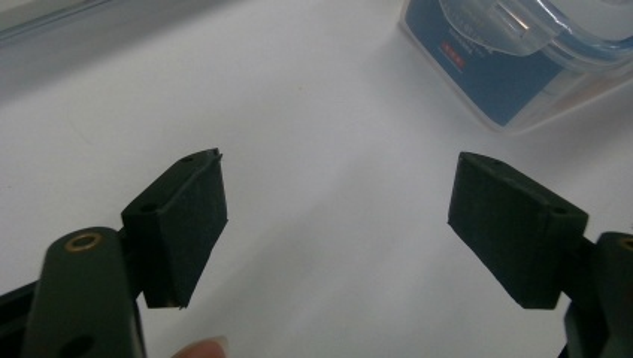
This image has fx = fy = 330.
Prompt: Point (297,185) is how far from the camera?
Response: Somewhere near 6.4 in.

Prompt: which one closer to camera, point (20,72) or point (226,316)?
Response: Point (226,316) sits closer.

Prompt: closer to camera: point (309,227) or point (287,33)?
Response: That's point (309,227).

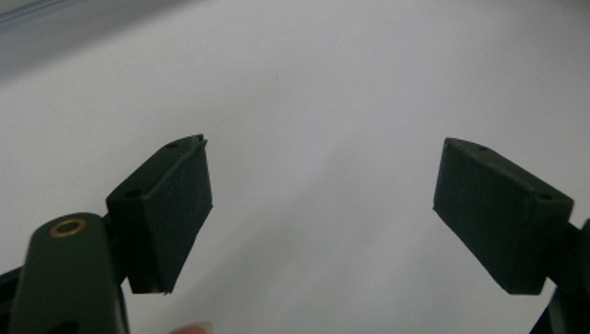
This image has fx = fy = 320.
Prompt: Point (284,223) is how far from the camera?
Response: Somewhere near 6.1 in.

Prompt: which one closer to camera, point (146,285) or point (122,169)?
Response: Point (146,285) sits closer.

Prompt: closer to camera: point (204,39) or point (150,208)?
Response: That's point (150,208).

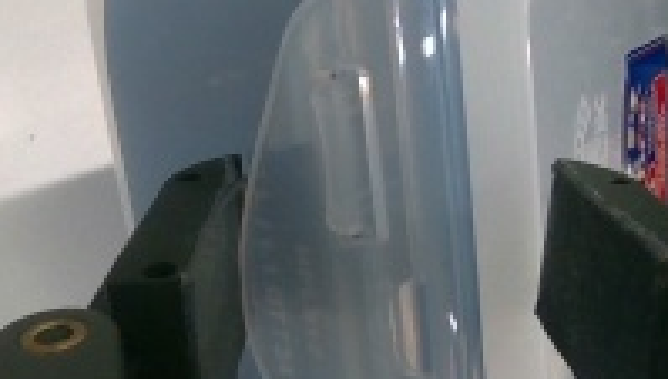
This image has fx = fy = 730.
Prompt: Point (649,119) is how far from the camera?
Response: Somewhere near 8.4 in.

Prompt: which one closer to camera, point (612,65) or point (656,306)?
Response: Point (656,306) sits closer.

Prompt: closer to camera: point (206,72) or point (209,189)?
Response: That's point (209,189).

